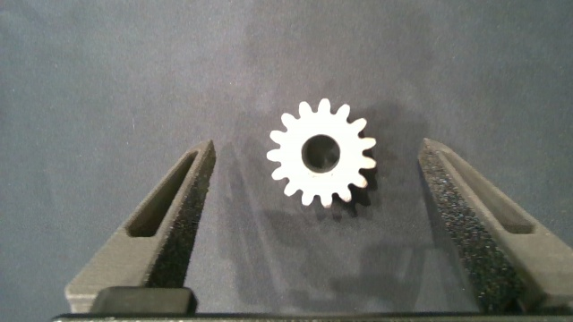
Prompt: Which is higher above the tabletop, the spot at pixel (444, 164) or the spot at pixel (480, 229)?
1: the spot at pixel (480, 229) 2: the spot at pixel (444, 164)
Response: 1: the spot at pixel (480, 229)

